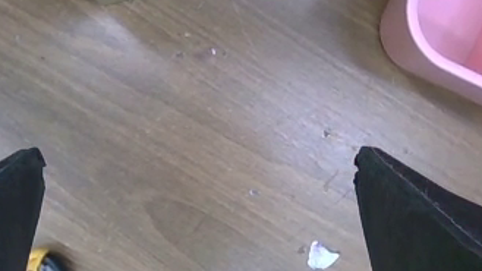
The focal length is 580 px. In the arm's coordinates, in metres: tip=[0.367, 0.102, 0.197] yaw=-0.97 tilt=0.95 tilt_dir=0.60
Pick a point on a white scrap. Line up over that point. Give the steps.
White scrap: pixel (323, 258)
Spot straight below the gripper: (209, 144)
Gap right in the image ~ 0.063 m
Gap up in the image ~ -0.065 m
Image right, in the arm's axes = (cos(yaw), sin(yaw)) = (cos(-0.97), sin(-0.97)) = (0.565, -0.825)
Image up, in the arm's axes = (-sin(yaw), cos(yaw)) = (0.825, 0.565)
Move = gap right * image right + gap up * image up = 0.063 * (0.565, -0.825) + (-0.065) * (0.825, 0.565) = (-0.018, -0.089) m
Goal = tip + move = (0.367, 0.102) + (-0.018, -0.089) = (0.349, 0.013) m
Distance to move = sqrt((-0.018)**2 + (-0.089)**2) = 0.091 m
Lined up before moving (within 0.02 m)? 0.091 >= 0.02, so no
